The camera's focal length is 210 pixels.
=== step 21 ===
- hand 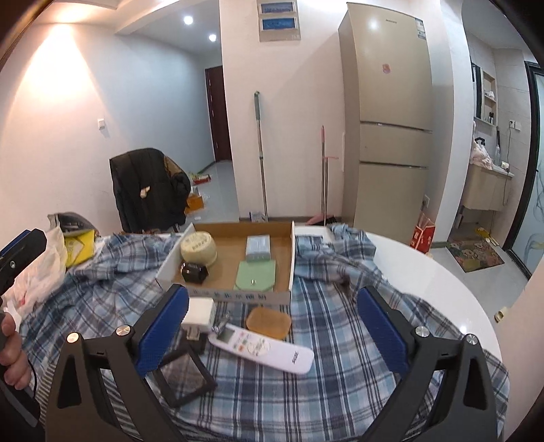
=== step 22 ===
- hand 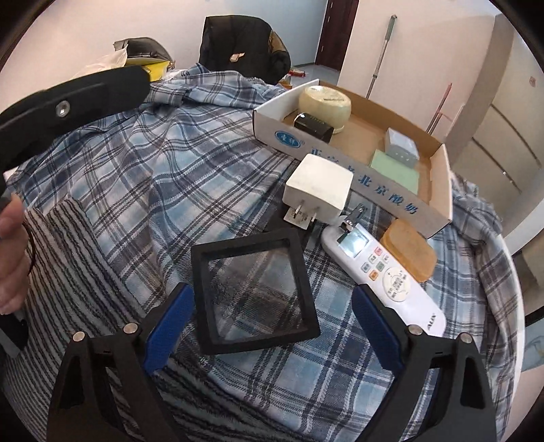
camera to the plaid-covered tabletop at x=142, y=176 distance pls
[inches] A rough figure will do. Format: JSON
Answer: {"result_in": 7}
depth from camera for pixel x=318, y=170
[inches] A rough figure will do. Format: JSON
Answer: {"result_in": 6}
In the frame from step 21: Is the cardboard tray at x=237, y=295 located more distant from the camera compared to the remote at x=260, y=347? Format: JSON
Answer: {"result": true}
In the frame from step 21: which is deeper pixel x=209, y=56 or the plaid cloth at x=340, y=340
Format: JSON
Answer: {"result": "pixel x=209, y=56"}
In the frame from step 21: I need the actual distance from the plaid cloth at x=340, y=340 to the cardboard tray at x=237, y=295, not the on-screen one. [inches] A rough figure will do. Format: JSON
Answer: {"result_in": 7}
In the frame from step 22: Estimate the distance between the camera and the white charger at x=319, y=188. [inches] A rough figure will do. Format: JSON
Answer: {"result_in": 6}
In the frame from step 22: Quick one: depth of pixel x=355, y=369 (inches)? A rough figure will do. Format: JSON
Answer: {"result_in": 5}
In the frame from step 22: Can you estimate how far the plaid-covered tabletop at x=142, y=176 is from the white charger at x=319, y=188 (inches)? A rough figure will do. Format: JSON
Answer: {"result_in": 7}
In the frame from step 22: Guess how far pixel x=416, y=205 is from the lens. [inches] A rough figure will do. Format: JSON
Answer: {"result_in": 7}
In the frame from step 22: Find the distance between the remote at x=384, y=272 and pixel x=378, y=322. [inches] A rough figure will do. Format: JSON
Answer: {"result_in": 3}
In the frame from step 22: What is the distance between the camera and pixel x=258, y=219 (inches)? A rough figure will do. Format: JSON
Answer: {"result_in": 7}
